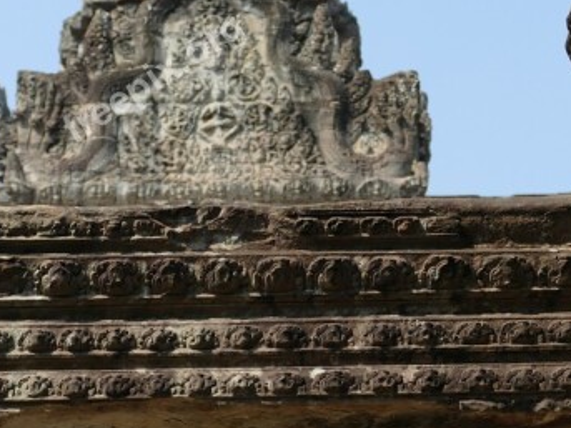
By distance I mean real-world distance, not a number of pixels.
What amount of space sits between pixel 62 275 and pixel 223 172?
262 inches

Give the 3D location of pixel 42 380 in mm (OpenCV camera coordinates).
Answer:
(-602, 412, 3957)

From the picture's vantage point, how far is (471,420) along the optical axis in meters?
4.06

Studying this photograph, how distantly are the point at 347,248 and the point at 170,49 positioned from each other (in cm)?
727

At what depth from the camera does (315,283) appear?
4.07 m

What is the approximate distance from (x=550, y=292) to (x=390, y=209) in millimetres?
455

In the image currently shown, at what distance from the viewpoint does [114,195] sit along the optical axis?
412 inches

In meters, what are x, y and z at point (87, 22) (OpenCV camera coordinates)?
(-1.46, -1.41, 11.66)

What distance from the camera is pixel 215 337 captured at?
158 inches

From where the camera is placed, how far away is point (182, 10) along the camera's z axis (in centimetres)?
1148

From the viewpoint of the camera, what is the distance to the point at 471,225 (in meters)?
4.17

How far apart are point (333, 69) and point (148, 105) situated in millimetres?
1340

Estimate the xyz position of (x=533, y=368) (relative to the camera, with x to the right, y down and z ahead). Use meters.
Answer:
(0.61, 0.38, 4.03)

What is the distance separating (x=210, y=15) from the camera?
37.6 ft

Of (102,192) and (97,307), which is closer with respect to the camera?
(97,307)

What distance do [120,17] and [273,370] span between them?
310 inches

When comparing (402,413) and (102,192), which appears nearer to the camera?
(402,413)

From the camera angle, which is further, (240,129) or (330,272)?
(240,129)

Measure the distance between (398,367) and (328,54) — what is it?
294 inches

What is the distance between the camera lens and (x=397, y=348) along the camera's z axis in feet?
13.2

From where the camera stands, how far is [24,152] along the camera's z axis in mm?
10599
